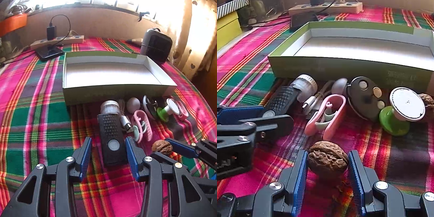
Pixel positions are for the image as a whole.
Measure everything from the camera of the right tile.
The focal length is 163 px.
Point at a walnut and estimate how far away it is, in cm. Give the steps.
Pixel: (327, 157)
Edges: (310, 147), (343, 172)
Size in the image = √((343 - 310)² + (172 - 147)²) = 41 px
Real size ≈ 2.9 cm
Depth = focal length · real size / size in the image = 163 · 2.9 / 41 = 11.5 cm
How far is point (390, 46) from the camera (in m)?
0.249
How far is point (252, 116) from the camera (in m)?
0.159
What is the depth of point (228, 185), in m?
0.124
